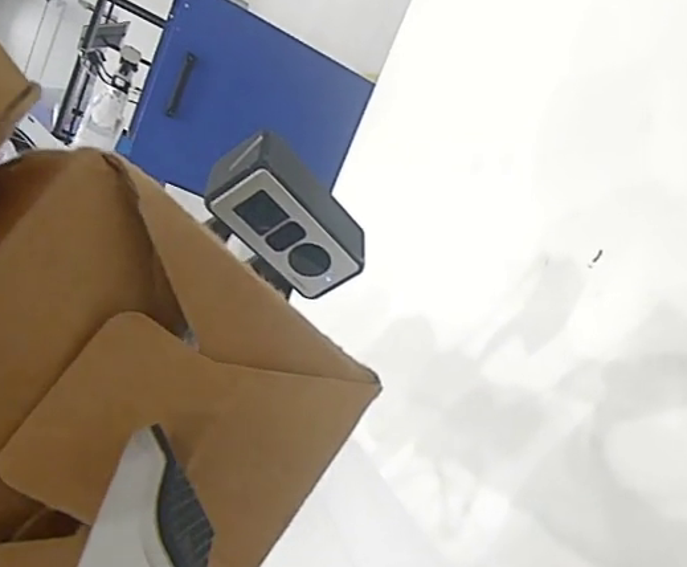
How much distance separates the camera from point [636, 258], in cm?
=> 31.9cm or so.
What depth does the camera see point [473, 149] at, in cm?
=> I'd say 51.5cm.
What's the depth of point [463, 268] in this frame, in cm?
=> 46.3cm or so.
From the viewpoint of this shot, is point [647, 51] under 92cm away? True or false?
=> true
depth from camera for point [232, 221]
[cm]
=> Depth: 28.3cm.
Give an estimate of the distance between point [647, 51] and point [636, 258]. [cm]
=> Around 13.8cm, point to point.
